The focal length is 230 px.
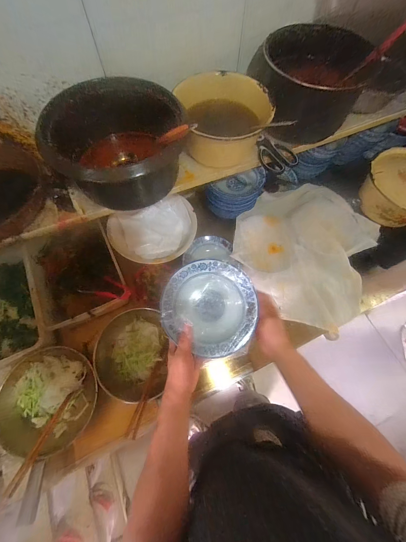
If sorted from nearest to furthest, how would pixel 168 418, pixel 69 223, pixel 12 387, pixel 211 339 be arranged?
pixel 168 418
pixel 211 339
pixel 69 223
pixel 12 387

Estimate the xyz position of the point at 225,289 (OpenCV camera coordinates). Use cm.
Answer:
(4.3, 3.5, 43.5)

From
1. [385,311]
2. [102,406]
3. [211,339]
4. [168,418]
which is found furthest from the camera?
[385,311]

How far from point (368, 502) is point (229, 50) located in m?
0.851

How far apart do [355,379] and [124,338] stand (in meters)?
1.460

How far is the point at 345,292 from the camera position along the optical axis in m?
0.694

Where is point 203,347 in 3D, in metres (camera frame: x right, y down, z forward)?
(0.001, 0.134, 0.407)

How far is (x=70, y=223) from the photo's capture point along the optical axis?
46.7 centimetres

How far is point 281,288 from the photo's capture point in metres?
0.691

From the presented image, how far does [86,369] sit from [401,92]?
3.583ft

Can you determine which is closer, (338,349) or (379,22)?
(379,22)

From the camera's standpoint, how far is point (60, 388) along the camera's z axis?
0.557 meters

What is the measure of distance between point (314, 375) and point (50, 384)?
1.930ft

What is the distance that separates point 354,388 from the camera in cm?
139.6

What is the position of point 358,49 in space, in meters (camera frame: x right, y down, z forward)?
(0.349, -0.497, 0.522)

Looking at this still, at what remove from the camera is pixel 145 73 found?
48.8 centimetres

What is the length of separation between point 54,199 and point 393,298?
164.6 centimetres

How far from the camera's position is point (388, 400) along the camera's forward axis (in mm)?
1345

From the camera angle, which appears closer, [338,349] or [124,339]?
[124,339]

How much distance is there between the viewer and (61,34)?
393 mm

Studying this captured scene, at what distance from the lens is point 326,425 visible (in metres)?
0.375

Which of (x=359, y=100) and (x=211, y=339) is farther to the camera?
(x=359, y=100)

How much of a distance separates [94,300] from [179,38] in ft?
2.200
